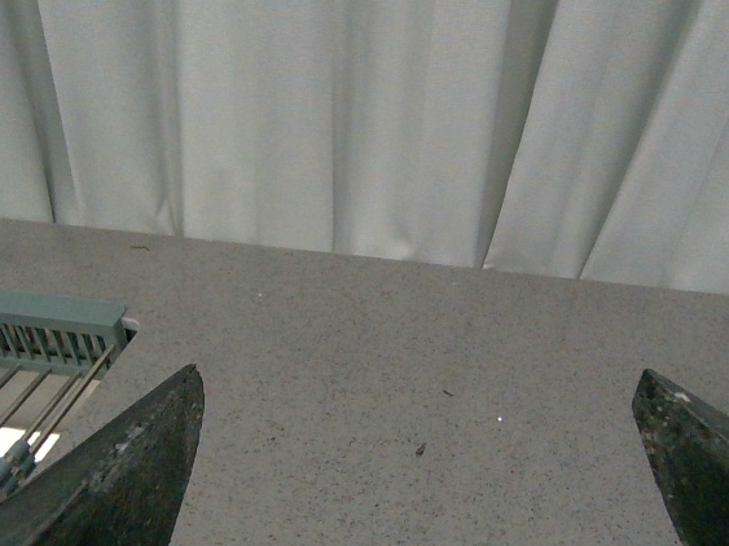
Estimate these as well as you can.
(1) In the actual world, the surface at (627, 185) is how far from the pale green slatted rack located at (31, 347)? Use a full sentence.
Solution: The distance separating the surface at (627, 185) and the pale green slatted rack located at (31, 347) is roughly 68.0 centimetres.
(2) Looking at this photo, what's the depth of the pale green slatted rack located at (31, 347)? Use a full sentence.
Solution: The distance from the camera to the pale green slatted rack located at (31, 347) is 53.8 centimetres.
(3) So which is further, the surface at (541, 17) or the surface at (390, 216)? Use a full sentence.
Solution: Of the surface at (541, 17) and the surface at (390, 216), the one with the larger depth is the surface at (390, 216).
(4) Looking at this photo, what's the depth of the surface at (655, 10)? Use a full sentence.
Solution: The surface at (655, 10) lies at roughly 52.1 centimetres from the camera.
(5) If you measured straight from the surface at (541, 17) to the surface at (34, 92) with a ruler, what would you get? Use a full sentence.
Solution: The distance separating the surface at (541, 17) and the surface at (34, 92) is roughly 59.7 centimetres.
